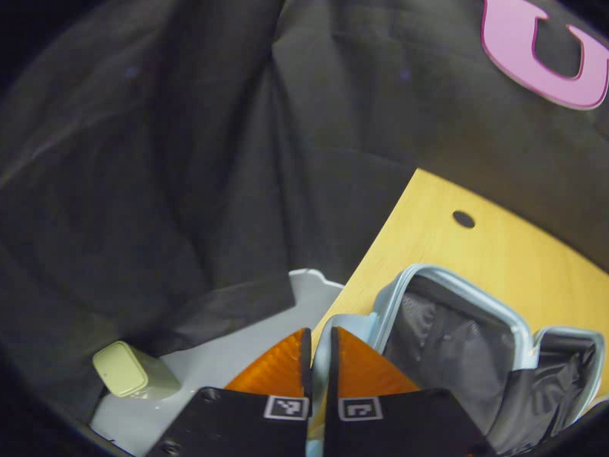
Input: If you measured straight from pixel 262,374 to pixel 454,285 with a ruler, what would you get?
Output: 224 millimetres
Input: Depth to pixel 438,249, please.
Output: 351 millimetres
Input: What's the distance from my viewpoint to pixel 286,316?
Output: 844 millimetres
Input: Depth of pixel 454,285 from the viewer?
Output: 222 millimetres
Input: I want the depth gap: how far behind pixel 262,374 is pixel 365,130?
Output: 409 millimetres
